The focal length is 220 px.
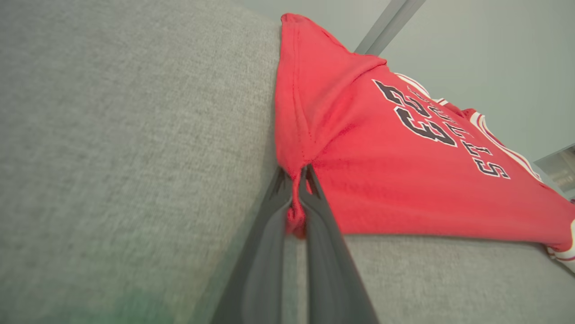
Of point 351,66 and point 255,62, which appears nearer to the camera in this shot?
point 255,62

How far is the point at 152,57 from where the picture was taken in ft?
0.398

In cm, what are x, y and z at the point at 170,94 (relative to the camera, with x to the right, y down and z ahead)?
(-6.0, -3.0, 11.2)

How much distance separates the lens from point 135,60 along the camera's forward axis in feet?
0.376

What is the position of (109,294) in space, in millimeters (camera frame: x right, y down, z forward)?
(-55, 44, 64)

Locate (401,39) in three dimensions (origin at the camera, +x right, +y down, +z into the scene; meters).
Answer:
(0.295, -0.293, 0.554)

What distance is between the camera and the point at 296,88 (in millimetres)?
150

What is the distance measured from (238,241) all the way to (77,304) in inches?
2.03

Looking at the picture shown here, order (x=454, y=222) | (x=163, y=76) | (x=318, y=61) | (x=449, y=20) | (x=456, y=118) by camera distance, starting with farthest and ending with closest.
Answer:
1. (x=449, y=20)
2. (x=456, y=118)
3. (x=318, y=61)
4. (x=454, y=222)
5. (x=163, y=76)

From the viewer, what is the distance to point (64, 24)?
0.358 feet

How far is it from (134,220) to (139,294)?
24 millimetres

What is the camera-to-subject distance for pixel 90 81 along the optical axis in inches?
3.85

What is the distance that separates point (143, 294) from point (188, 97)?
0.090 meters

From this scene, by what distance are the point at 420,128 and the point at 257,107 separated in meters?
0.154

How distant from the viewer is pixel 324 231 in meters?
0.069

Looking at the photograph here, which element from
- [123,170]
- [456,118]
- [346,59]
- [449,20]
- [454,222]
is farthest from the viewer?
[449,20]

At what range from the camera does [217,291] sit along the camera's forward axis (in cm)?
7.6

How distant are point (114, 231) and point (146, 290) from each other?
23 mm

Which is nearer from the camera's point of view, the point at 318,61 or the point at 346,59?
the point at 318,61

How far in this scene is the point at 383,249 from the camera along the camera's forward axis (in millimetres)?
116

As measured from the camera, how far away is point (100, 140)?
0.086 metres

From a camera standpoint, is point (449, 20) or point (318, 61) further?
point (449, 20)
